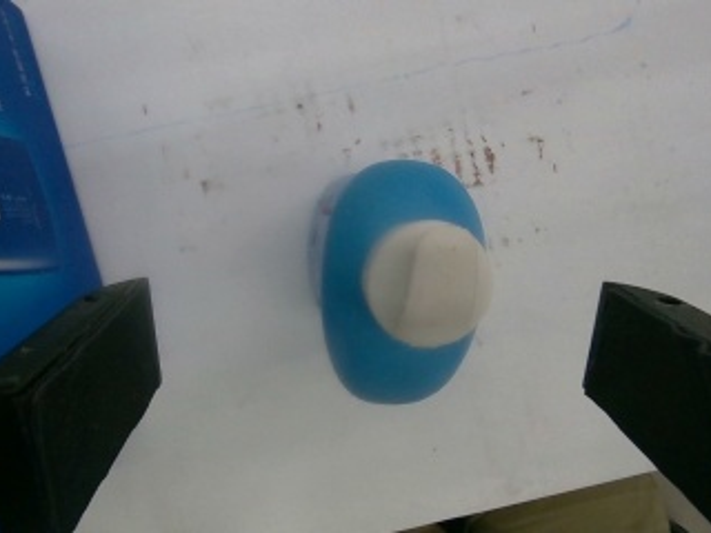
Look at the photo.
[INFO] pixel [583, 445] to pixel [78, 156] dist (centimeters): 38.6
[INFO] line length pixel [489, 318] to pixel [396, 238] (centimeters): 22.6
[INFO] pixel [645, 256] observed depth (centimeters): 33.6
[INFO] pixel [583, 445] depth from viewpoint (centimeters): 34.7
